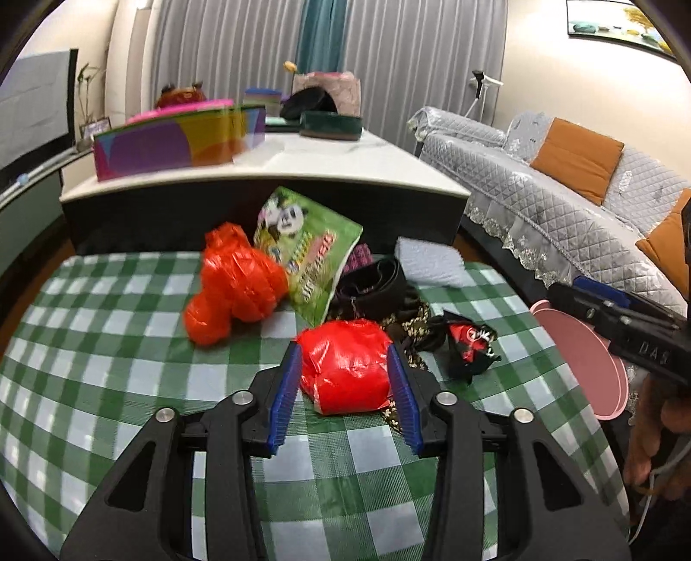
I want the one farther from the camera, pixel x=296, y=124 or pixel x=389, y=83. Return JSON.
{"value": "pixel x=389, y=83"}
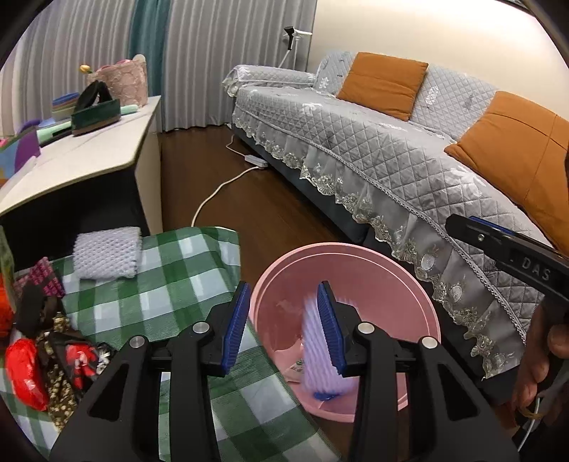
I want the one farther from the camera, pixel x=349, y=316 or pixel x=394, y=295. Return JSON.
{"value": "pixel x=394, y=295"}
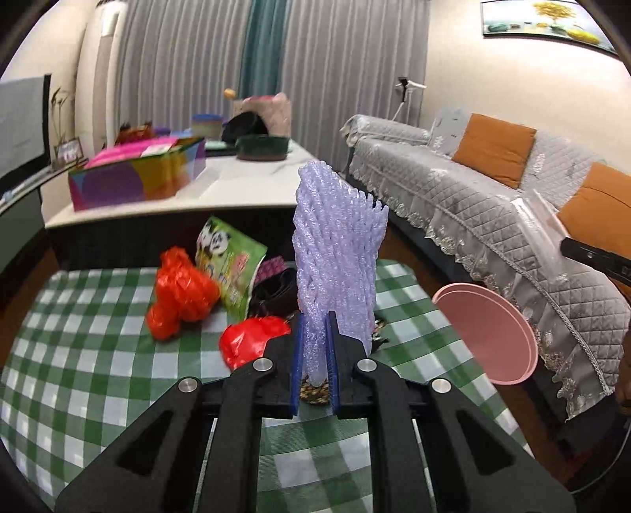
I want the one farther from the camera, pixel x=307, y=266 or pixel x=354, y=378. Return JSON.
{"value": "pixel x=307, y=266"}
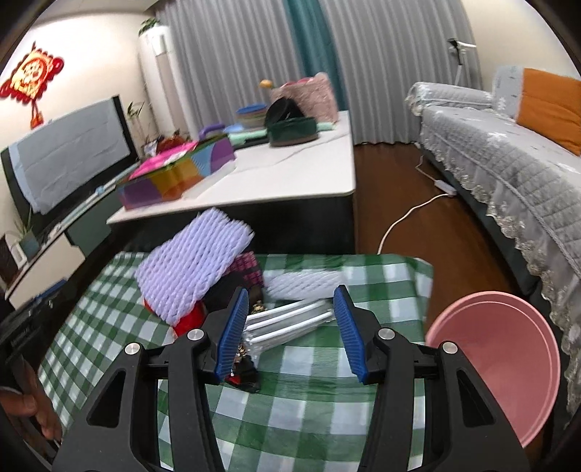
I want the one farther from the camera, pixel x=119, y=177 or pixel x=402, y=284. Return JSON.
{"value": "pixel x=119, y=177"}
